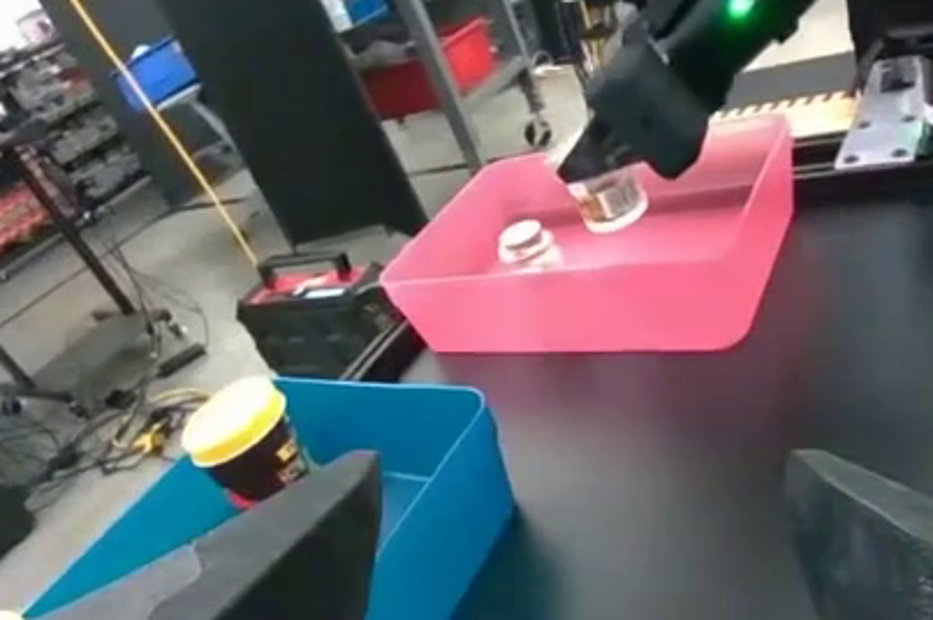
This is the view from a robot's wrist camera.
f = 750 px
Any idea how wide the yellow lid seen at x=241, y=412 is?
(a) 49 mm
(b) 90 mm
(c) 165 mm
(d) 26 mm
(a) 49 mm
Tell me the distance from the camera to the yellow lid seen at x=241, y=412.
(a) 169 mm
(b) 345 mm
(b) 345 mm
